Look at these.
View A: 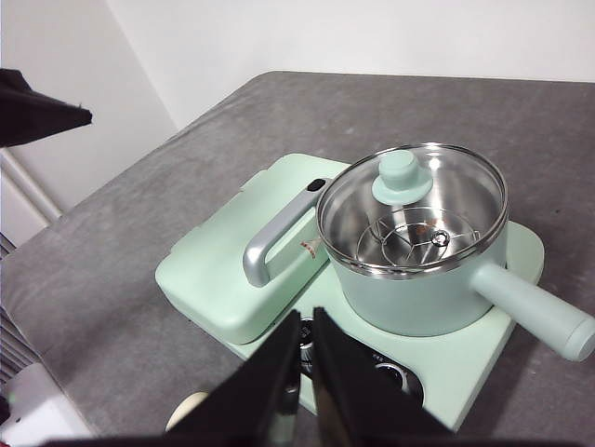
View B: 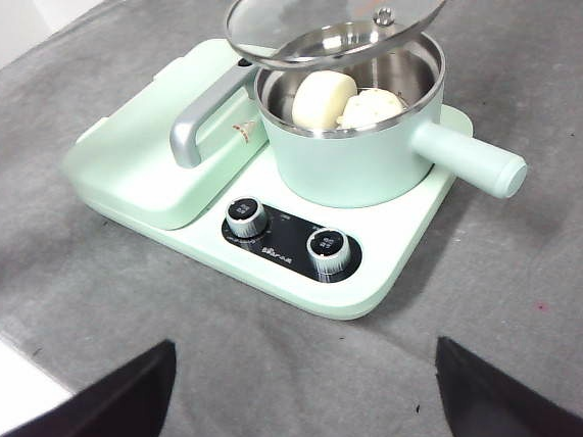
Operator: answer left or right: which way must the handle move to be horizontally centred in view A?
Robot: left
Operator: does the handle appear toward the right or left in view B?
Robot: right
